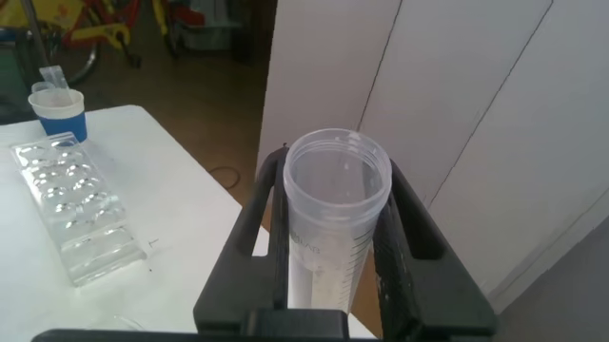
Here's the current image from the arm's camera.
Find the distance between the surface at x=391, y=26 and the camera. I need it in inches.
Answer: 40.8 in
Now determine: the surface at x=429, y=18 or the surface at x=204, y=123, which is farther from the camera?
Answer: the surface at x=204, y=123
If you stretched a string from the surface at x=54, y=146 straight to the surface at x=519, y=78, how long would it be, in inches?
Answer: 40.2 in
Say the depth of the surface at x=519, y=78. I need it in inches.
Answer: 31.4 in
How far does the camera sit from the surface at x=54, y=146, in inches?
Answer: 18.3 in
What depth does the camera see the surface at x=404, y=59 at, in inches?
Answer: 40.9 in
